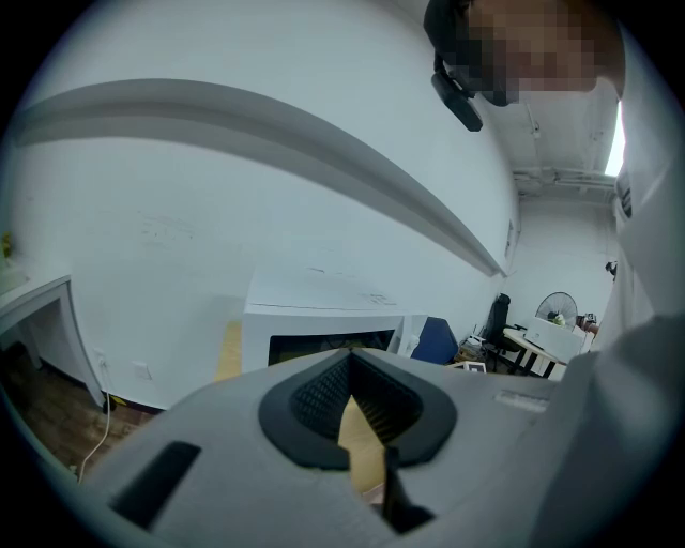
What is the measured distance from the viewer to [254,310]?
20.4cm

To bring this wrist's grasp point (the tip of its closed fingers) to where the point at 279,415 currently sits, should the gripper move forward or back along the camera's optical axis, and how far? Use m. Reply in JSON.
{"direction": "back", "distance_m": 0.065}

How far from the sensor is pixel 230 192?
0.461 meters

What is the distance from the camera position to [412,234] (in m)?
0.916

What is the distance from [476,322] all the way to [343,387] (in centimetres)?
297.1

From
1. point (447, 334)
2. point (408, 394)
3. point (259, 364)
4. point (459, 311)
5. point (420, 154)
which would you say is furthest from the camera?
point (459, 311)

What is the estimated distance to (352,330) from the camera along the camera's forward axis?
0.959 ft

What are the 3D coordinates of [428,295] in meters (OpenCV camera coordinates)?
(0.637, 0.187, 1.150)

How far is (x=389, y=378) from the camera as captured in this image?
7.3cm

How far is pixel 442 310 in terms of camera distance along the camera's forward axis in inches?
52.42

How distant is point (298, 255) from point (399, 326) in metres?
0.463

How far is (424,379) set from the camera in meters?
0.066

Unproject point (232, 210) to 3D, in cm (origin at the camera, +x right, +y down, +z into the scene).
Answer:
(-39.6, -21.6, 48.0)

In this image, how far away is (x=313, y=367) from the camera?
0.271 feet

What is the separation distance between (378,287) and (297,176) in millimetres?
667

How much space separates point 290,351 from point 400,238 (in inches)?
32.03

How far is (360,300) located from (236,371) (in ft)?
1.231

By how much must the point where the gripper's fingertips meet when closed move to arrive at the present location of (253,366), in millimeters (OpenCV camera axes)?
(-157, 100, 107)

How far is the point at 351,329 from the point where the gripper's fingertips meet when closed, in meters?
0.189

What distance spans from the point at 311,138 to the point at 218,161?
1.157 ft

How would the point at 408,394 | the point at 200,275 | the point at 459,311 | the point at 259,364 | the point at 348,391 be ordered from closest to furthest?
the point at 408,394
the point at 348,391
the point at 259,364
the point at 200,275
the point at 459,311

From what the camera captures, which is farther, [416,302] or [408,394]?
[416,302]

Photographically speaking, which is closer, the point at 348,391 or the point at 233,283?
the point at 348,391

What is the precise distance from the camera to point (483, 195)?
999mm

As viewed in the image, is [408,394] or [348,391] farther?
[348,391]

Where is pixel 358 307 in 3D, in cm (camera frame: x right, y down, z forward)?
(2.6, 7.6, 33.2)

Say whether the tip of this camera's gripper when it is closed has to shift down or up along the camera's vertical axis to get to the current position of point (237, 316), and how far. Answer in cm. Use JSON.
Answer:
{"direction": "down", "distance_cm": 12.4}
